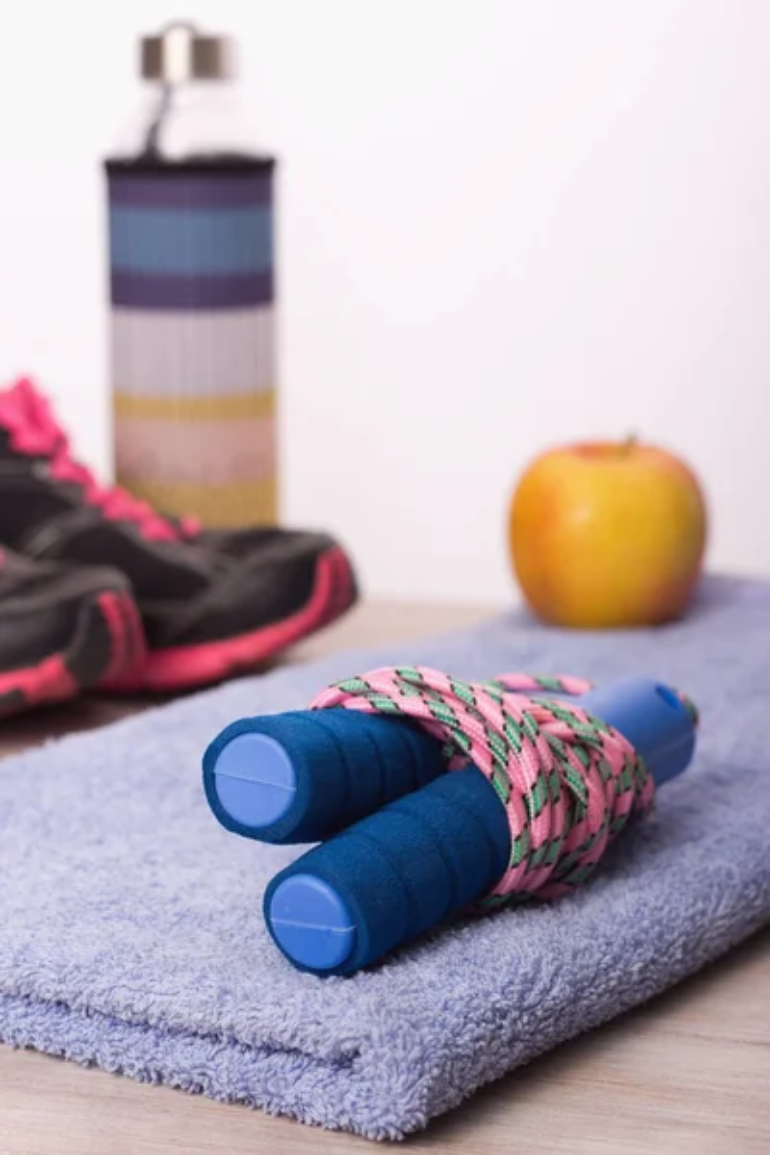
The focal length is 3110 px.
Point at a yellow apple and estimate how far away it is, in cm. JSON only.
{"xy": [607, 534], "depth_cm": 130.7}
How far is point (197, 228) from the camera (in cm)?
134.8
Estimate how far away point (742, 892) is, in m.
0.978
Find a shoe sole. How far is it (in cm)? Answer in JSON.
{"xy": [249, 643], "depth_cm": 124.2}
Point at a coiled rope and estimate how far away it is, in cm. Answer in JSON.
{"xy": [520, 763], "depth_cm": 92.5}
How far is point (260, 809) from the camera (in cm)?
89.6
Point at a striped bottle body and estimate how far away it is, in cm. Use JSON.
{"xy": [195, 337], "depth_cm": 135.9}
